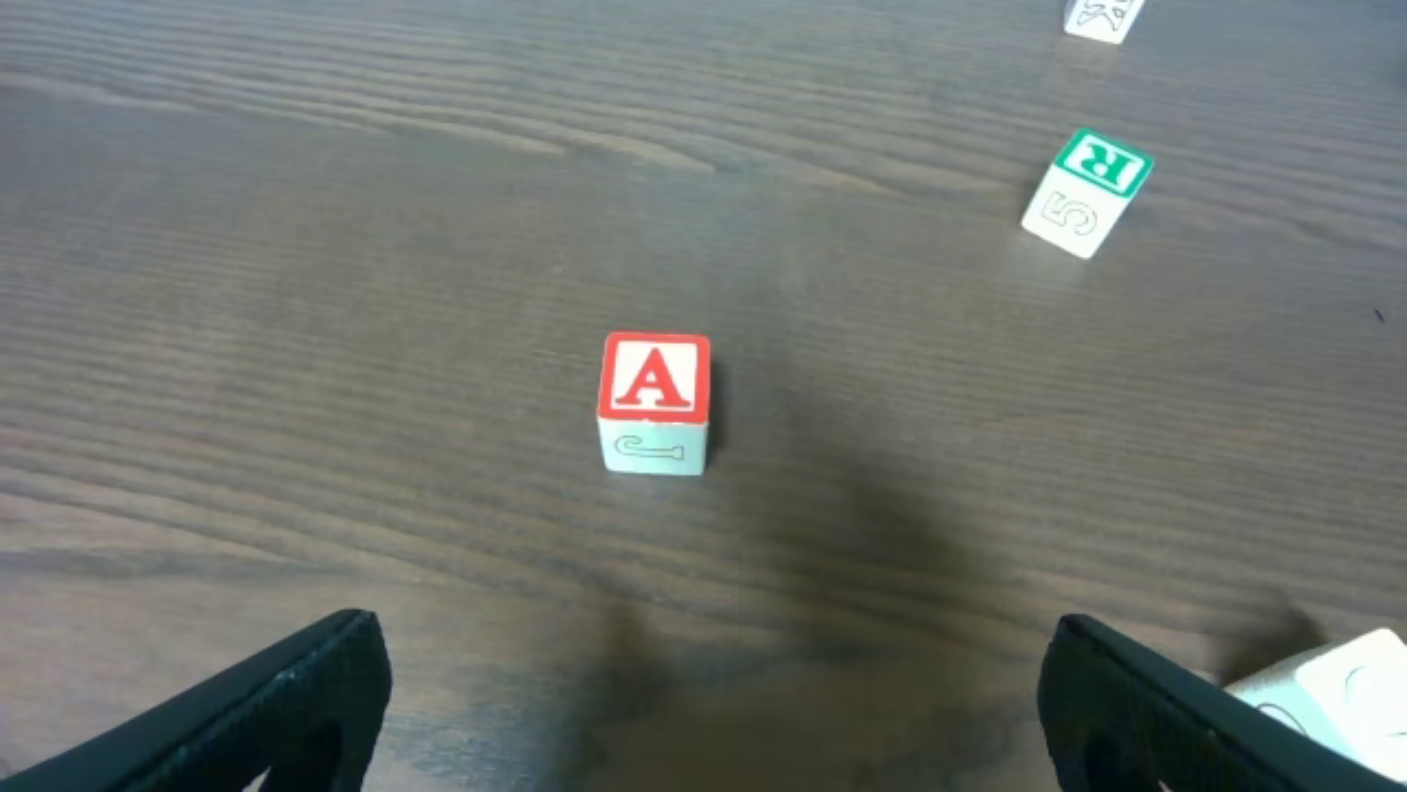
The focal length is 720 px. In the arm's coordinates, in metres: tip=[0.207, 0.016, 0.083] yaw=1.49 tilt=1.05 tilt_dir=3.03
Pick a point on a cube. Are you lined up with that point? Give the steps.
Cube: at (1331, 691)
Spot straight below the gripper: (685, 754)
Offset right in the picture ≈ 0.146 m
Offset up in the picture ≈ 0.010 m
Picture right, in the arm's axes = (cos(yaw), sin(yaw)) = (cos(1.49), sin(1.49)) = (0.081, 0.997)
Picture up, in the arm's axes = (-sin(yaw), cos(yaw)) = (-0.997, 0.081)
Move = offset right × picture right + offset up × picture up = 0.146 × (0.081, 0.997) + 0.010 × (-0.997, 0.081) = (0.002, 0.146) m
Goal = tip + move = (0.207, 0.016) + (0.002, 0.146) = (0.209, 0.162) m
Length of the move = √(0.002² + 0.146²) = 0.146 m
Lined up (within 0.02 m)? 0.146 ≥ 0.02, so no
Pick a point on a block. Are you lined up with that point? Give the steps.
Block: at (651, 405)
Spot straight below the gripper: (685, 754)
Offset right in the picture ≈ -0.011 m
Offset up in the picture ≈ 0.081 m
Picture right, in the arm's axes = (cos(yaw), sin(yaw)) = (cos(1.49), sin(1.49)) = (0.081, 0.997)
Picture up, in the arm's axes = (-sin(yaw), cos(yaw)) = (-0.997, 0.081)
Move = offset right × picture right + offset up × picture up = -0.011 × (0.081, 0.997) + 0.081 × (-0.997, 0.081) = (-0.082, -0.004) m
Goal = tip + move = (0.207, 0.016) + (-0.082, -0.004) = (0.125, 0.012) m
Length of the move = √((-0.082)² + (-0.004)²) = 0.082 m
Lined up (within 0.02 m)? 0.082 ≥ 0.02, so no
